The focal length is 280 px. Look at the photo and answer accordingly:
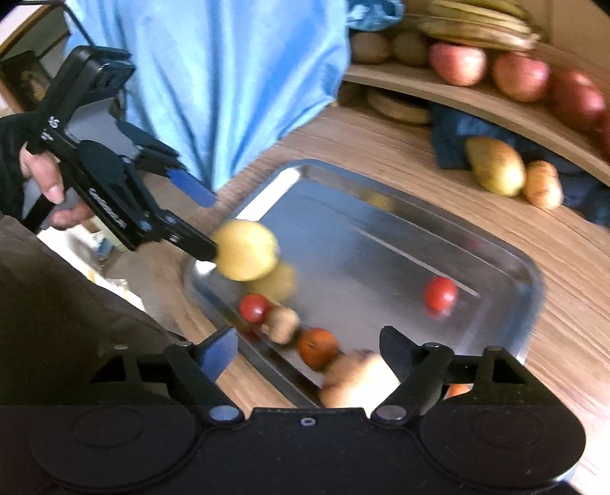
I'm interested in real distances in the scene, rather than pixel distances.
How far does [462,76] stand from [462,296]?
0.232 m

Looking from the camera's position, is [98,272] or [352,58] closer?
[352,58]

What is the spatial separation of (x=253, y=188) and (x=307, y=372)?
0.236 metres

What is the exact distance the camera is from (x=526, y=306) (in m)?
0.176

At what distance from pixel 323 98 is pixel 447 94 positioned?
190 millimetres

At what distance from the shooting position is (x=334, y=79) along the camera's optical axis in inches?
13.28

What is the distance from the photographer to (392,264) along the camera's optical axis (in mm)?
243

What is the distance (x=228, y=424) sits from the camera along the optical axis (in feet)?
0.168

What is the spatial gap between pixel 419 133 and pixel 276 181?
19.2 centimetres

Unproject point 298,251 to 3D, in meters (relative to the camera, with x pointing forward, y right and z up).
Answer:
(0.278, -0.010, 0.011)

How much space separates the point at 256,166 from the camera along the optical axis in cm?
37.0

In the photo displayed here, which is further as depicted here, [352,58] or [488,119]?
[352,58]

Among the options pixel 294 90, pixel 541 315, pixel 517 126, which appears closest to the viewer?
pixel 541 315

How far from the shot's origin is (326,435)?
0.049 metres

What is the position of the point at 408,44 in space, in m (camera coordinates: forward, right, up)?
(0.266, 0.126, 0.276)

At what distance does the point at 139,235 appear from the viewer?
153 millimetres

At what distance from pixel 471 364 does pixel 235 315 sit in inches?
8.75

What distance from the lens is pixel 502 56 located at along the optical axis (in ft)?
0.607

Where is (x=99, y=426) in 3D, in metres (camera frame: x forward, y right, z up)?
(0.041, -0.045, -0.035)

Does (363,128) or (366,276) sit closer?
(366,276)

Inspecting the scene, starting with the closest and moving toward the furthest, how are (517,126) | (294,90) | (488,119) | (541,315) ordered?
(541,315) → (517,126) → (488,119) → (294,90)

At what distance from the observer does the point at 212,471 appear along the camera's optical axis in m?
0.038

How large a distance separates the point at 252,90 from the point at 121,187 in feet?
0.834
